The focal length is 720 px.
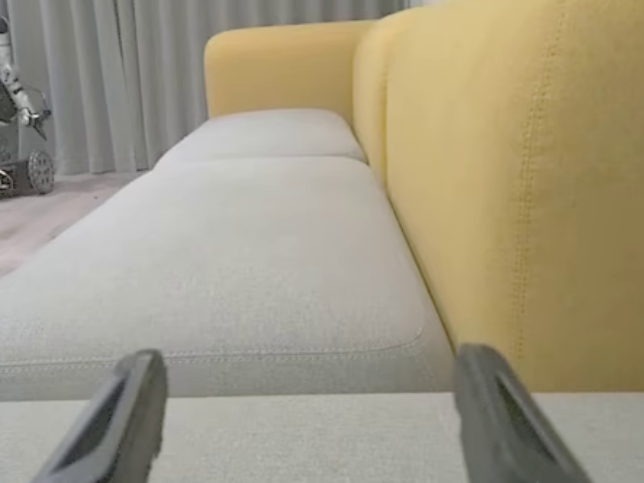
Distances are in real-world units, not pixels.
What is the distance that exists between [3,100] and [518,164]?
10.819 feet

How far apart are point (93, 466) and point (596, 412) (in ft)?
1.46

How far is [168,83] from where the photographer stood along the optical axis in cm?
381.9

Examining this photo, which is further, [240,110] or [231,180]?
[240,110]

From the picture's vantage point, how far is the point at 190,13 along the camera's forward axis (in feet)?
12.28

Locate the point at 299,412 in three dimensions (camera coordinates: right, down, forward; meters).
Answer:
(-0.015, 0.117, 0.479)

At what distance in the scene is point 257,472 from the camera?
0.39 meters

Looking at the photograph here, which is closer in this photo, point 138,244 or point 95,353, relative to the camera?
point 95,353

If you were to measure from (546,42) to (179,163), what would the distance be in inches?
50.71

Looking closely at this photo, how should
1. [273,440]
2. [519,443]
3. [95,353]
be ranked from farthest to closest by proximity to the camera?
[95,353], [273,440], [519,443]

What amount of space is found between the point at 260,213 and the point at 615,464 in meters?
0.75

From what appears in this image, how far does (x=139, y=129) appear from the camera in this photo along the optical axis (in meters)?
3.87

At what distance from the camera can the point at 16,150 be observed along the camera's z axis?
3418 millimetres

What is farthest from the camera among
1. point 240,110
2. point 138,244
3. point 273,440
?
point 240,110

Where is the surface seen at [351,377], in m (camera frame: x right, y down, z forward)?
(0.028, 0.130, 0.669)

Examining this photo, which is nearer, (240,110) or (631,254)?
(631,254)

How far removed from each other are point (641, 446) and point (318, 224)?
0.67m

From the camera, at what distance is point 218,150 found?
1.88 metres

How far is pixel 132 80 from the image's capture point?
12.514 feet

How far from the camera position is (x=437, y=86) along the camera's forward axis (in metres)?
0.91

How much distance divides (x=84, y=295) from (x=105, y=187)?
2877 mm

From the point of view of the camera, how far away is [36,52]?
378.2cm

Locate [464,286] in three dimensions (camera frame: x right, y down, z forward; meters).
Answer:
(0.143, 0.046, 0.720)
